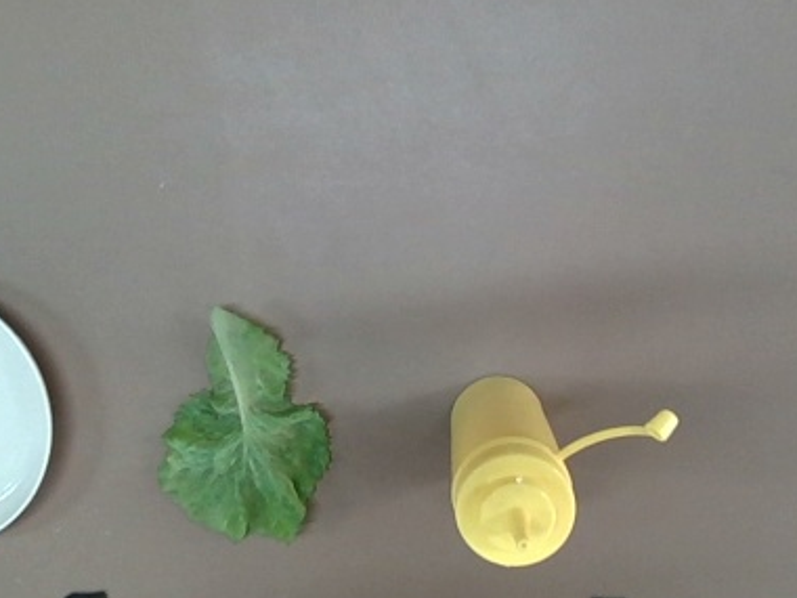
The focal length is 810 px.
Compared with the spot now at the image centre, does the leaf slip out of the picture later or earlier when the camera turns left? later
I want a half-size crop that excludes the leaf. Which half do I discard, right or left? left
